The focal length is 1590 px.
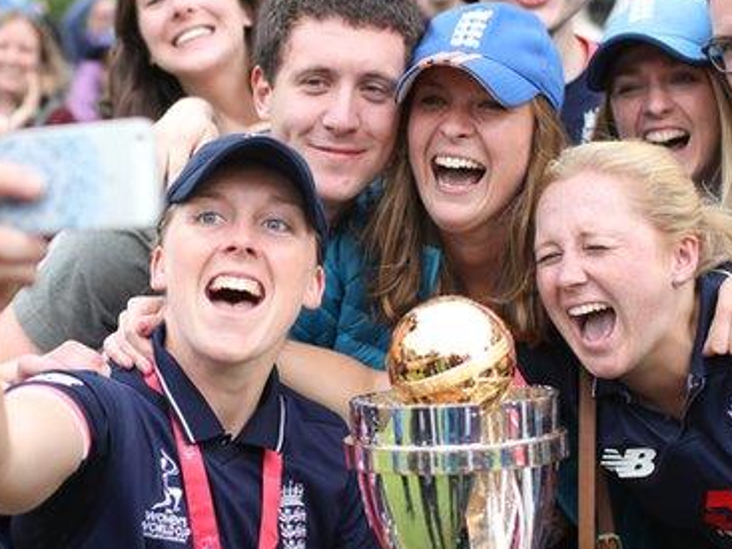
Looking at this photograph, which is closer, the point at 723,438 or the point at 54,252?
the point at 723,438

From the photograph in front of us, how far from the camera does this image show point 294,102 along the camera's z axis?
402cm

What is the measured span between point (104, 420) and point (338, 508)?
669 millimetres

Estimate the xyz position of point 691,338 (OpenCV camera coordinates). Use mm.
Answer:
(725, 142, 3515)

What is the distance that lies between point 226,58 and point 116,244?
1.05 meters

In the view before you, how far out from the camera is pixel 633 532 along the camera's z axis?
3.86 metres

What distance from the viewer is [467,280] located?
4025 mm

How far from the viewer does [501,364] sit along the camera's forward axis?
3264mm

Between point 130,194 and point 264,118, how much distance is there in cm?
234

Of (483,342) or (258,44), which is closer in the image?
(483,342)

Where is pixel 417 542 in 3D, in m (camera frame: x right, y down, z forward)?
(0.11, 0.55, 3.26)

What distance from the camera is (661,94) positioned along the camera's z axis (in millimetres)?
4125

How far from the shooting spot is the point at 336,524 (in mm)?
3437

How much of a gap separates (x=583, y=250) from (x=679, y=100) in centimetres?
87

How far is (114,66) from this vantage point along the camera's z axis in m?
5.16

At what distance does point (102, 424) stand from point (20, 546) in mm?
282

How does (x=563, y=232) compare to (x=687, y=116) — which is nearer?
(x=563, y=232)

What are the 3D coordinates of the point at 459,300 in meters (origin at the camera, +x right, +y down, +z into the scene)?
(0.20, 0.05, 3.35)

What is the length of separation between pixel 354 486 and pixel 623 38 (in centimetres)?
141

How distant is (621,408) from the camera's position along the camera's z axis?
3629 mm

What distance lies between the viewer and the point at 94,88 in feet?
28.9
